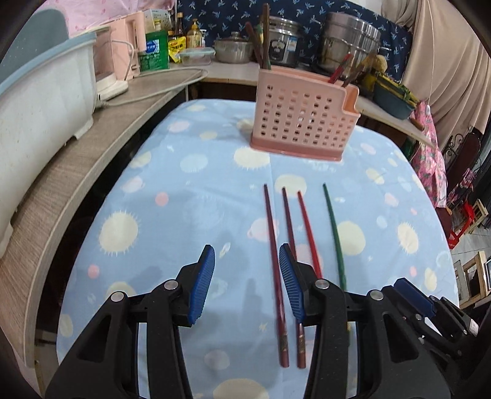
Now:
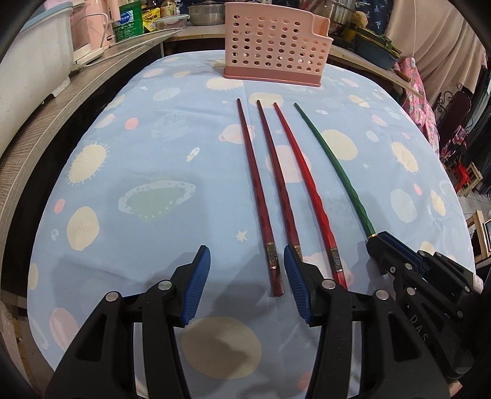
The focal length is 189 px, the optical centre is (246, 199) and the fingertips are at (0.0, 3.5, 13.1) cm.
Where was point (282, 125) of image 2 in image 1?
[303, 219]
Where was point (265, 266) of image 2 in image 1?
[277, 348]
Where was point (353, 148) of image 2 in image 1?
[362, 240]
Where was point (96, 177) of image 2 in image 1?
[130, 254]
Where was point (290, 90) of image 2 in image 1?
[313, 169]
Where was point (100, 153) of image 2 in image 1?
[132, 226]
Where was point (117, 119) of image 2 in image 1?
[145, 187]
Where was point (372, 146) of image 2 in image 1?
[379, 234]
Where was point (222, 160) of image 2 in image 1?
[250, 259]
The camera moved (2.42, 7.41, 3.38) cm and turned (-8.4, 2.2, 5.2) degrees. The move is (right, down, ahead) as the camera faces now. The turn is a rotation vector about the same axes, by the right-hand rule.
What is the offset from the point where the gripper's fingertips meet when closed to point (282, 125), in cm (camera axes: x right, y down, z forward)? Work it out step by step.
Match in image 1: (303, 219)
Lens distortion: too large to triangulate
Depth ≈ 21.3 cm
Right of the camera ≈ 4.3 cm
Down from the camera ≈ -8.9 cm
From the fingertips = (right, down, depth) - fingertips = (4.3, -8.9, 21.3) - (0.0, 3.5, 13.1) = (4.3, -12.4, 8.2) cm
Would the fingertips close on that exact spot? no
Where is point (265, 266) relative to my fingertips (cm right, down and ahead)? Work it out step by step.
Match in image 1: (277, 348)
Lens distortion: too large to triangulate
Depth ≈ 13.1 cm
Right of the camera ≈ 1.4 cm
Down from the camera ≈ 4.9 cm
From the fingertips = (right, down, depth) - fingertips = (1.4, 4.9, 13.1) - (0.0, 3.5, 13.1) = (1.4, 1.4, 0.0) cm
Would the fingertips close on that exact spot? maybe
